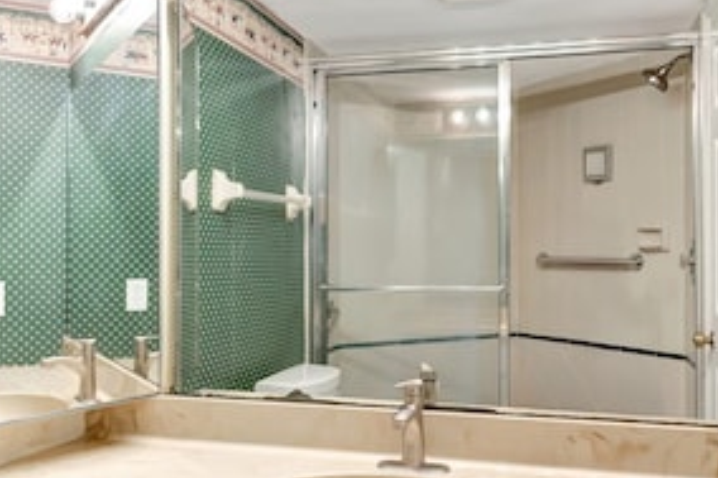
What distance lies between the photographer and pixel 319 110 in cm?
173

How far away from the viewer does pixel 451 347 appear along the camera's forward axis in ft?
5.46

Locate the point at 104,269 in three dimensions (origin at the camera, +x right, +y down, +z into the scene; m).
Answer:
(-0.58, 0.07, 1.73)

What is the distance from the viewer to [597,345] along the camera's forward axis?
1.56m

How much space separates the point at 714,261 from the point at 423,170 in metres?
0.63

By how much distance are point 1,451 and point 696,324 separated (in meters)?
1.47

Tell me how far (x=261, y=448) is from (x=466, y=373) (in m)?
0.50

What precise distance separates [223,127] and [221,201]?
178 mm

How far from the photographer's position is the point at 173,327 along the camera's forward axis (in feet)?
6.07

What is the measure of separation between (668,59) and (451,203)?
53 centimetres

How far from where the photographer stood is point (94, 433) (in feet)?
6.08

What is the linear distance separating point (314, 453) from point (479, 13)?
1036 millimetres

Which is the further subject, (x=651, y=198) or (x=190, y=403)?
(x=190, y=403)

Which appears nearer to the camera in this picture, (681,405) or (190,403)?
(681,405)

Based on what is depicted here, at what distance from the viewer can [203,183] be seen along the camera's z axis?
1837 millimetres

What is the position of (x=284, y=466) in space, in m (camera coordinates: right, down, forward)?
(-0.16, 0.49, 1.60)

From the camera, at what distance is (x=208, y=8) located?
1.84m

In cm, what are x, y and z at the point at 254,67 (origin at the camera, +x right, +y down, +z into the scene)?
(-25, -41, 180)

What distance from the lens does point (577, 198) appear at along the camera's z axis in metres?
1.57

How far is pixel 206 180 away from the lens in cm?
184

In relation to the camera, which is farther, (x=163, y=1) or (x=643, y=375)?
(x=163, y=1)
